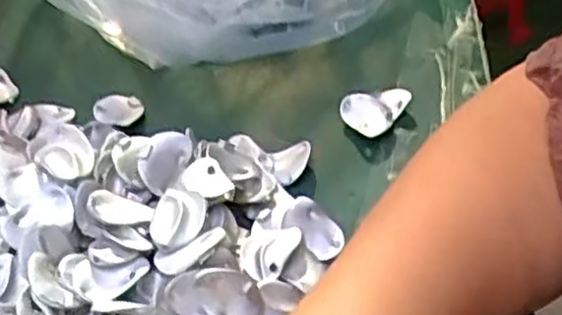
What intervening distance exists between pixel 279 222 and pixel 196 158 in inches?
2.16

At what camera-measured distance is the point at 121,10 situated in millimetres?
463

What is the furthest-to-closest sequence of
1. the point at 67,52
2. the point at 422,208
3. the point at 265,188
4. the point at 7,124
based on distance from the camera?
the point at 67,52 > the point at 7,124 > the point at 265,188 > the point at 422,208

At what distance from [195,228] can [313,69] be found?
183 mm

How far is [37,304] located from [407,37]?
11.76 inches

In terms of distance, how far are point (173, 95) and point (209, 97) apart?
0.081ft

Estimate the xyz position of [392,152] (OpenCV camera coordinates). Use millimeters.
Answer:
(64, -3, 417)

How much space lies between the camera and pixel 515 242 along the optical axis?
0.898ft

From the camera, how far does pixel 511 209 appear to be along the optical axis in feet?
0.93

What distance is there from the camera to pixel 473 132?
0.31m

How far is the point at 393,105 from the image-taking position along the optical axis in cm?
43.7

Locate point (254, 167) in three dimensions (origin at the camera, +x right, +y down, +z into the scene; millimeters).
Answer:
(-15, 6, 402)

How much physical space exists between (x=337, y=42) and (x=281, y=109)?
6.8 cm

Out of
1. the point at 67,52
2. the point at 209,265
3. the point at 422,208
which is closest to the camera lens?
the point at 422,208

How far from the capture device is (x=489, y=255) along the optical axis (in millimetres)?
266

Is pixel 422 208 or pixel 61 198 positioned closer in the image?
pixel 422 208

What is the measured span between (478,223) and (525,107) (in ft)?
0.22

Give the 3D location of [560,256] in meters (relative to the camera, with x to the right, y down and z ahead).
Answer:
(0.115, 0.041, 0.296)

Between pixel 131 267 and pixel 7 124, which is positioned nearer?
pixel 131 267

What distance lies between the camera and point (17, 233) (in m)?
0.34

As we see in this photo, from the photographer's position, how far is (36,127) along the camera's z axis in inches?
17.62

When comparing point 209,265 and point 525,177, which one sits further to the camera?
point 209,265

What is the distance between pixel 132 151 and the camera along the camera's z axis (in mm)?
369
